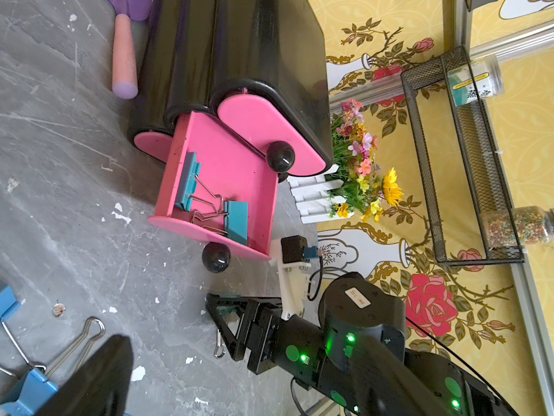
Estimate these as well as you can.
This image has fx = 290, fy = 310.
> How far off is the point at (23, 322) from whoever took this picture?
20.7cm
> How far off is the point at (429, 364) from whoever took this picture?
31.0cm
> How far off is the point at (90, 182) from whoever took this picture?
26.5cm
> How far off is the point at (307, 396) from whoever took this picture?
63.2cm
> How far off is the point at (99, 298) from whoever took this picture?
26.3cm
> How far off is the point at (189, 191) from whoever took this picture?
28.4cm
